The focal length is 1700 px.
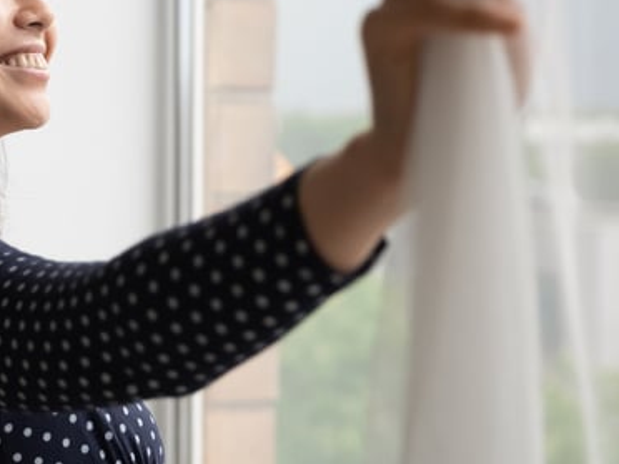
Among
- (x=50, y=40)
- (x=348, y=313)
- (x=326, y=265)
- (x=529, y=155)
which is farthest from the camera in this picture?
(x=348, y=313)

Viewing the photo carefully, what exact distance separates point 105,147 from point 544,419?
1.89m

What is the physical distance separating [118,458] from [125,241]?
5.41 feet

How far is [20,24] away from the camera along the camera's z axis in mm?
1344

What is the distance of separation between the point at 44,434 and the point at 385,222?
0.46 m

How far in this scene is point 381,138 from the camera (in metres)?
0.90

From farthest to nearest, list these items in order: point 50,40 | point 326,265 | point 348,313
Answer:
1. point 348,313
2. point 50,40
3. point 326,265

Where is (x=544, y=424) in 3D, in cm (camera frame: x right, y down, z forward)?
(14, 12, 106)

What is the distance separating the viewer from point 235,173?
287cm

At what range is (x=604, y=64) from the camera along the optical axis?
51.7 inches

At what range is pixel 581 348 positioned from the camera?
1070 mm

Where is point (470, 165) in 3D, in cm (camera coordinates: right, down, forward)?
(9, -4, 93)

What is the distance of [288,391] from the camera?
277cm

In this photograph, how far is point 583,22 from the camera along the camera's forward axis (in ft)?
3.64

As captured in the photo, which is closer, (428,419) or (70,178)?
(428,419)

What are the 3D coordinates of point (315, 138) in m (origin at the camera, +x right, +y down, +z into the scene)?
(0.01, -0.14, 2.65)

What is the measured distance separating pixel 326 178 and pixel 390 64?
0.08 metres

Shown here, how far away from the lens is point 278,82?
275 cm

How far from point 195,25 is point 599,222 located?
186cm

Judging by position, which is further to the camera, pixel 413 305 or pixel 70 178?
pixel 70 178

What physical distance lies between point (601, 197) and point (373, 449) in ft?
0.72

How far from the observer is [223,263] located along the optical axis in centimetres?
86

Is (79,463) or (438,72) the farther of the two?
(79,463)
